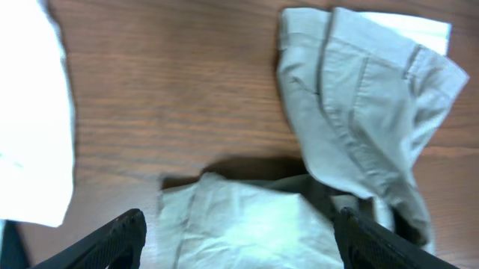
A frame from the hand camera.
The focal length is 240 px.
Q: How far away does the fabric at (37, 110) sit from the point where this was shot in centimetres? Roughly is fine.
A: 24
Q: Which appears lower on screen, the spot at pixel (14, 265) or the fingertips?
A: the spot at pixel (14, 265)
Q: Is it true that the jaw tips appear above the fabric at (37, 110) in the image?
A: no
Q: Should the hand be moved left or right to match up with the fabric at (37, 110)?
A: left
